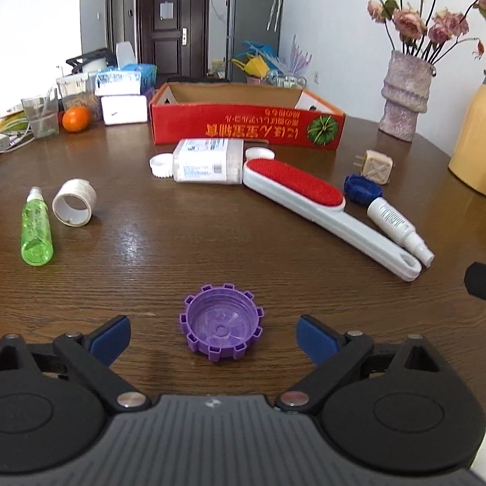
Measure the width of the white pill bottle seen at (208, 161) from the image. In inches, please. A rough figure will do. Number only. -> 3
Let's figure out how wide the purple cap is. In inches, please. A rough figure will do. Number only. -> 2
In the actual world, the red cardboard box seen at (246, 127) is how far from the wooden bench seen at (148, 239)? In inches, please. A rough figure will do. Number only. -> 11
What's the distance to the green bottle seen at (36, 228) from the camera position? In inches, please. A rough figure will do. Number only. -> 9
